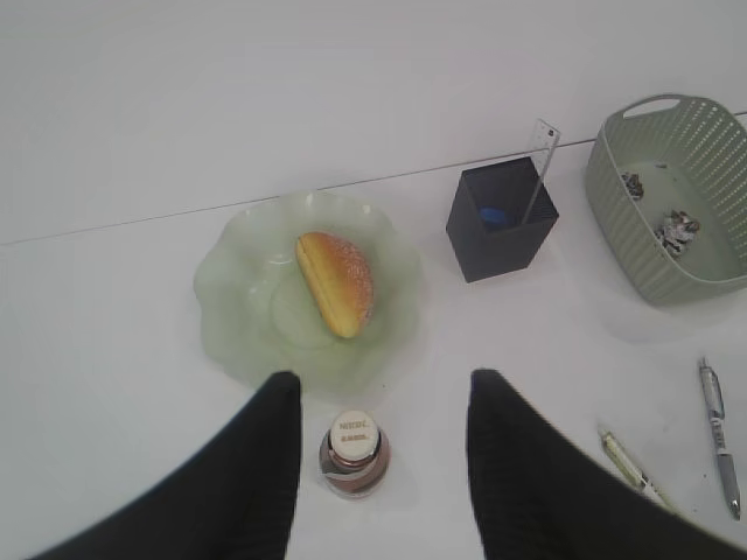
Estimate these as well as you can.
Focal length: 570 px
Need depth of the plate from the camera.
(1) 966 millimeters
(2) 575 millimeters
2
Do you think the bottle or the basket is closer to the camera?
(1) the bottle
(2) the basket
1
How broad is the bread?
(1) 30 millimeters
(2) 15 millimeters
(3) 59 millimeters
3
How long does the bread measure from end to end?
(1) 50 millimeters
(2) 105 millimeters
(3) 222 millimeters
2
